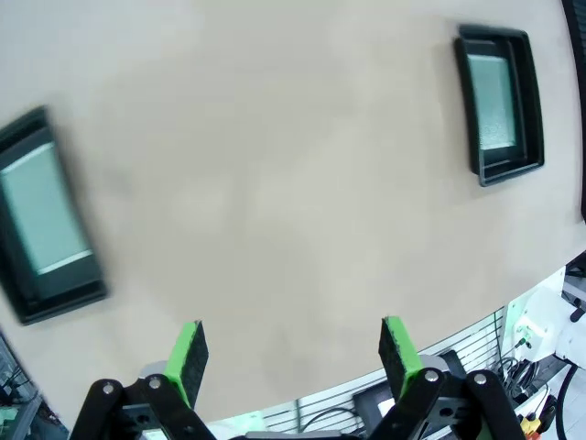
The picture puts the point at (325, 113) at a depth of 12.1 inches.
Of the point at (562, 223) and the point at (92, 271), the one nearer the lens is the point at (92, 271).
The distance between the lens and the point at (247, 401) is 14.6 inches.
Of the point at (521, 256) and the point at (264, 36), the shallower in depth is the point at (264, 36).
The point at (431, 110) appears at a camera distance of 13.0 inches.
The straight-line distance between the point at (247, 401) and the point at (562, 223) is 22.6 inches.
